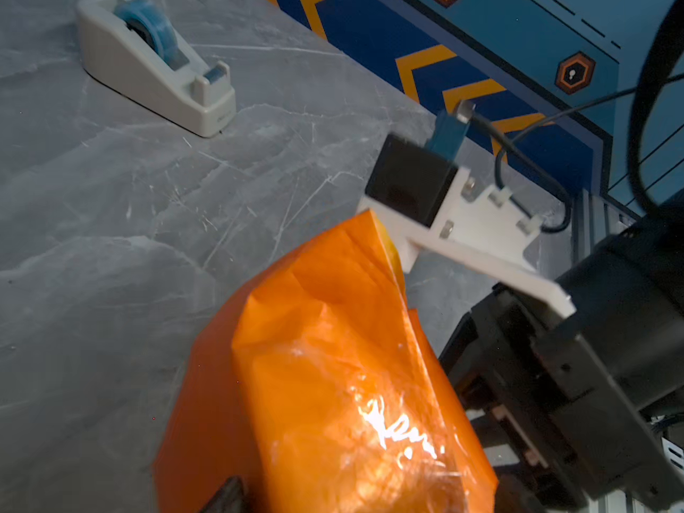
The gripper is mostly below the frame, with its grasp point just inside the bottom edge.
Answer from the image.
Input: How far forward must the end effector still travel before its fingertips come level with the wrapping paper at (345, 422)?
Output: 0.5 cm.
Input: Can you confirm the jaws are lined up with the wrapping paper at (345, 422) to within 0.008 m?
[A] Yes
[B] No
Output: B
